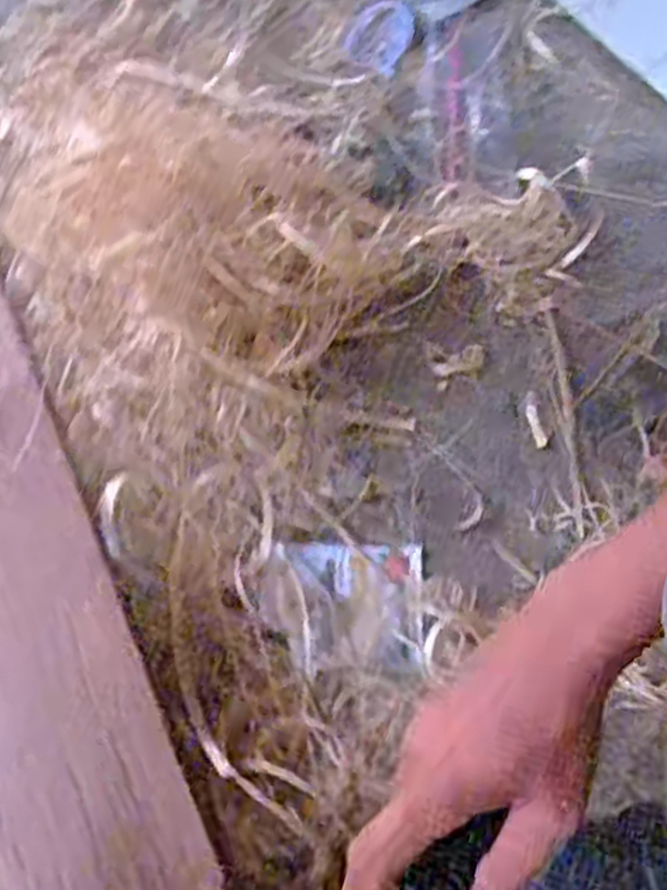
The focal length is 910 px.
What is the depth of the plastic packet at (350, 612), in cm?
63.5
